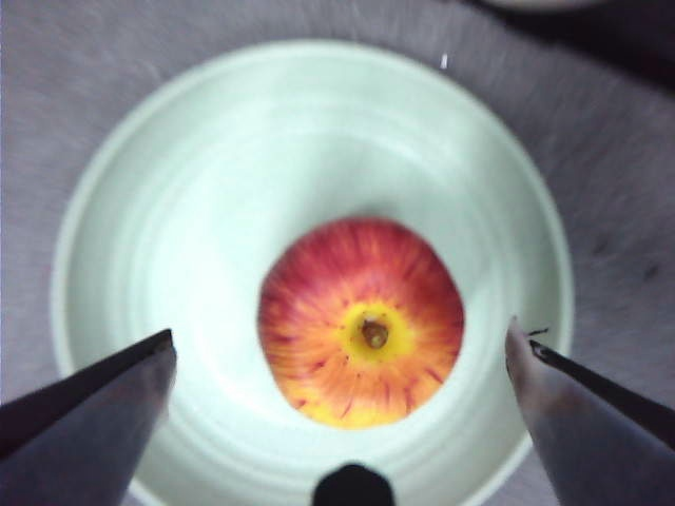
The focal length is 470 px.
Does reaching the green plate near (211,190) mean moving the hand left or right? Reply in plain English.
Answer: Pretty sure it's left.
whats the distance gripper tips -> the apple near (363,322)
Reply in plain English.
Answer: approx 14 mm
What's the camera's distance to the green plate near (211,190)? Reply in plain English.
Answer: 209 mm, roughly.
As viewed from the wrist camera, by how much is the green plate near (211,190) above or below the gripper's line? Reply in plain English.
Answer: 22 mm up.
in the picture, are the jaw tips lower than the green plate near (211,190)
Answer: Yes.
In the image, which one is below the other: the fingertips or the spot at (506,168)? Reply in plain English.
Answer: The fingertips appear below the spot at (506,168) in the image.
